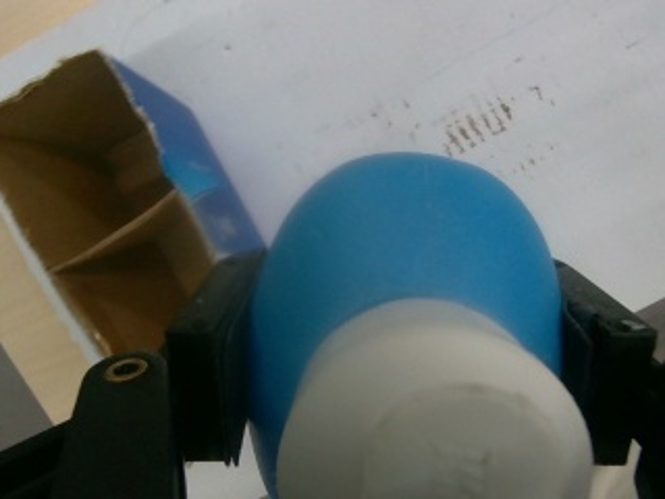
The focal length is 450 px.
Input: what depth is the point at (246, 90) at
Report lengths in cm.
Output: about 42.5 cm
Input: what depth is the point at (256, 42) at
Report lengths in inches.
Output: about 16.5 in
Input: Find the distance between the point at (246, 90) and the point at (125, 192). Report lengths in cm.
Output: about 15.1 cm
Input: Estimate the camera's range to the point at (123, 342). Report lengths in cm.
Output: about 31.7 cm
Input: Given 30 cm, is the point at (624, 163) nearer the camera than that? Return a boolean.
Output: false
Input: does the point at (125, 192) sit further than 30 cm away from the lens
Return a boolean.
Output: true
